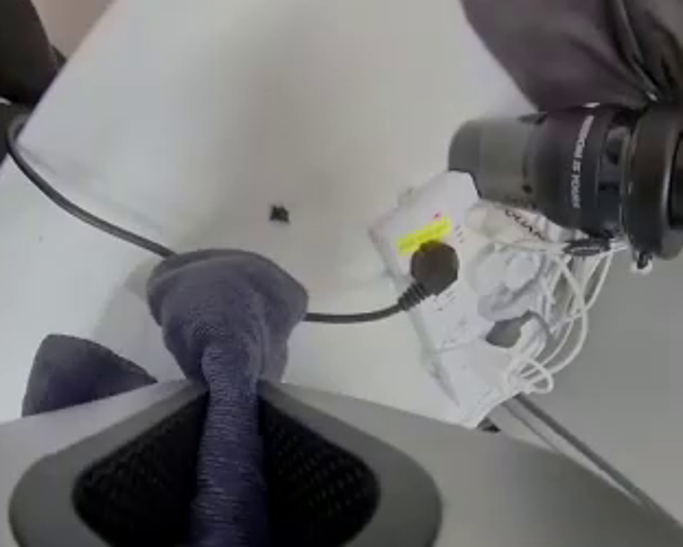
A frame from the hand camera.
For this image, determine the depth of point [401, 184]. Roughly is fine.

29cm

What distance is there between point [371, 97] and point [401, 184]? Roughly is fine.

8cm

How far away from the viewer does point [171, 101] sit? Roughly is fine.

18cm

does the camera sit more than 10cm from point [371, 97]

yes

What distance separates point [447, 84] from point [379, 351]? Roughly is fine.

26cm

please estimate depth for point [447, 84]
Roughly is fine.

27cm

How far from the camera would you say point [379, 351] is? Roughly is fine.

34cm

